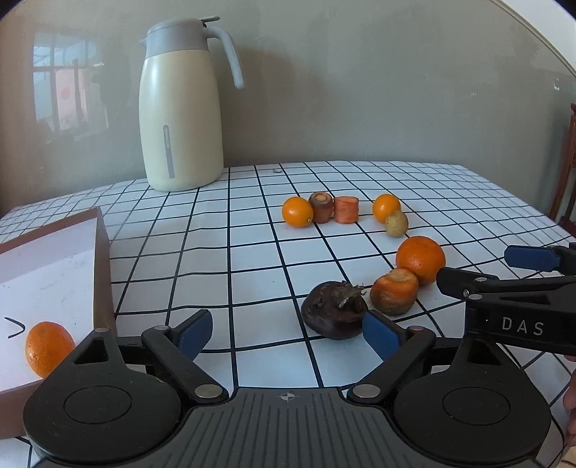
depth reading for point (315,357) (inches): 6.2
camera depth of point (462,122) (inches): 21.0
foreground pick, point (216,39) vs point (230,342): point (230,342)
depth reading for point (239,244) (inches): 10.4
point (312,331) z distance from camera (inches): 6.9
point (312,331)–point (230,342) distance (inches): 2.2
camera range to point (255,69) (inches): 16.4
